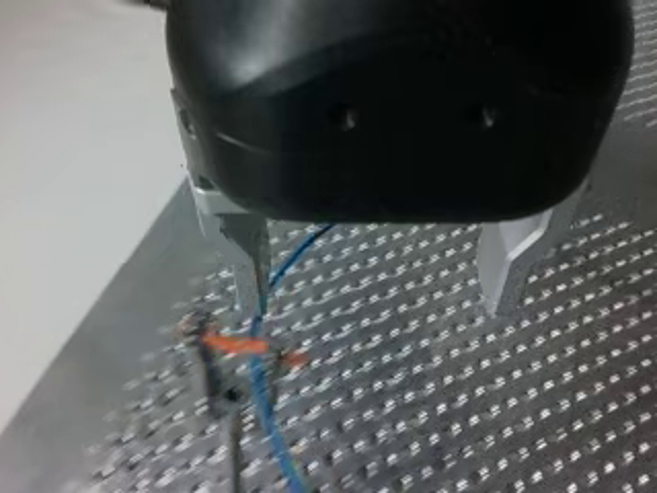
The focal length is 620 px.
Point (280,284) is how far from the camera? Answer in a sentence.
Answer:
In camera coordinates, point (280,284) has a depth of 0.415 m.
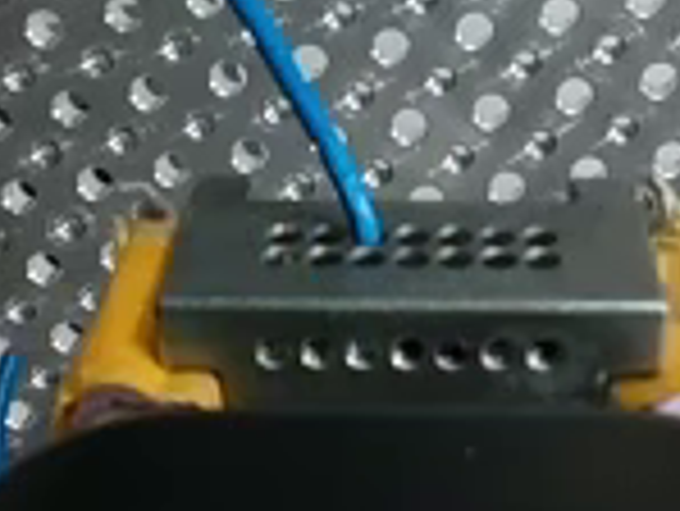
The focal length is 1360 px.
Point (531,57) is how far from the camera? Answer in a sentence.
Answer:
In camera coordinates, point (531,57) has a depth of 0.318 m.
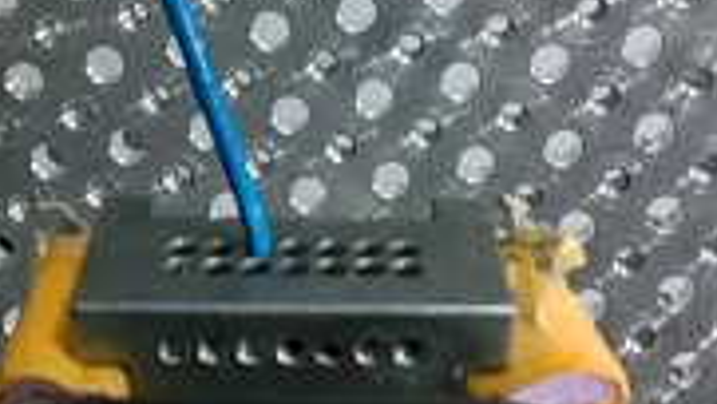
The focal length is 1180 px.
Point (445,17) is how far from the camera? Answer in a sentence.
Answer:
In camera coordinates, point (445,17) has a depth of 0.267 m.
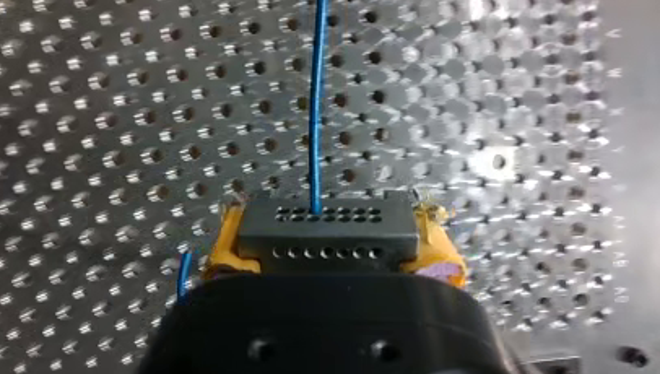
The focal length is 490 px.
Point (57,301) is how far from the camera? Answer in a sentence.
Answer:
In camera coordinates, point (57,301) has a depth of 0.263 m.
